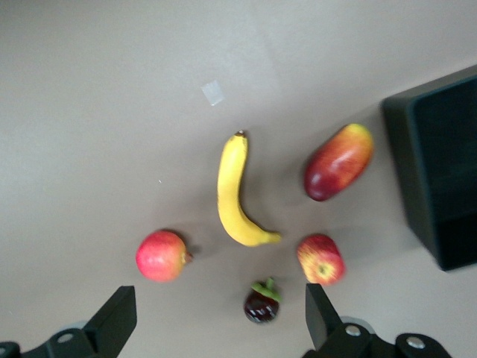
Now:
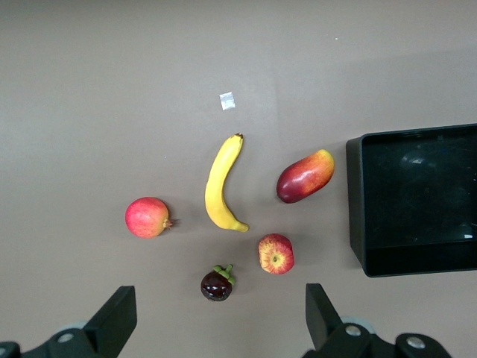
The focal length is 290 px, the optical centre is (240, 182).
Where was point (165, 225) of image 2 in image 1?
[184, 261]
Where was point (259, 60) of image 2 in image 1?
[239, 24]
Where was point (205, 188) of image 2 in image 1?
[217, 206]
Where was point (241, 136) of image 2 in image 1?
[242, 134]
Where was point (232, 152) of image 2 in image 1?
[238, 157]
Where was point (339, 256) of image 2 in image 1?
[396, 240]
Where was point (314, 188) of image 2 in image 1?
[352, 177]
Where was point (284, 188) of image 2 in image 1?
[313, 184]
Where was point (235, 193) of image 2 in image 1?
[254, 200]
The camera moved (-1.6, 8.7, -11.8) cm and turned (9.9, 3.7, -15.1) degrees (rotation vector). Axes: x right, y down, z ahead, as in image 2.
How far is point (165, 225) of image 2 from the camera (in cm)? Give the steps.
Same point in image 1: (184, 261)
Lens distortion: small
With the camera's turn undone = (184, 261) rotated by (-9.9, -3.7, 15.1) degrees = (133, 298)
Shift in y = 298 - 225 = 73 px
Pixels from centre = 298 - 182 = 116 px
Depth = (focal length * move down - pixels from centre * move ahead) / shift = (290 * 8.7 - 116 * (-11.8)) / 73 = (2523 - (-1368.8)) / 73 = 3891.8 / 73 = 53.3 cm
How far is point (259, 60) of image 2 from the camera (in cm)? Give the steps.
Same point in image 1: (239, 24)
Lens distortion: small
With the camera's turn undone = (239, 24) rotated by (-9.9, -3.7, 15.1) degrees = (253, 86)
Shift in y = 86 - 60 = 26 px
Pixels from centre = 86 - 182 = -96 px
Depth = (focal length * move down - pixels from centre * move ahead) / shift = (290 * 8.7 - (-96) * (-11.8)) / 26 = (2523 - 1132.8) / 26 = 1390.2 / 26 = 53.5 cm
